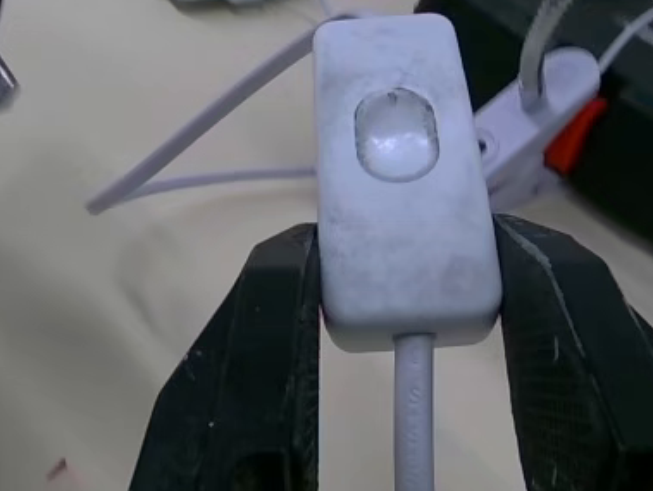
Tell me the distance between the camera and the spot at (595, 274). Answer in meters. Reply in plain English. Roughly 0.075 metres from the viewpoint.
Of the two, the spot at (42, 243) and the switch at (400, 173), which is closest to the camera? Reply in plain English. Closer: the switch at (400, 173)
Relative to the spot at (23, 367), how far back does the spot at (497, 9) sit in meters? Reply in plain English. Estimated 0.118 metres.
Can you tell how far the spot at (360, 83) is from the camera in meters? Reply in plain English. 0.104 metres or so.
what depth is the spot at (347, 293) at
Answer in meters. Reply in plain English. I'd say 0.091 metres.
